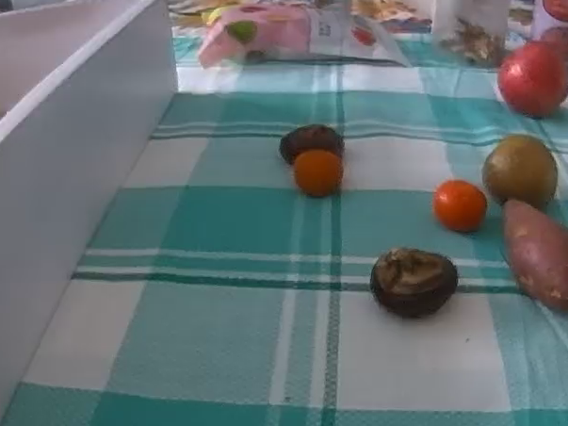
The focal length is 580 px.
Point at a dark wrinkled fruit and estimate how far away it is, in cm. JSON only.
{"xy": [411, 281], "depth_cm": 26.8}
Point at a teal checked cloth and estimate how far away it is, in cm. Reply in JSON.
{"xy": [244, 419], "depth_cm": 23.6}
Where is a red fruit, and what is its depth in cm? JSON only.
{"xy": [533, 80], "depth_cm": 42.6}
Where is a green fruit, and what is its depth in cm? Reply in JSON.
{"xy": [520, 172], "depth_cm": 32.2}
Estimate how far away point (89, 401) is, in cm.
24.6
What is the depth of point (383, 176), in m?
0.380
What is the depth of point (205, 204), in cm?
36.2
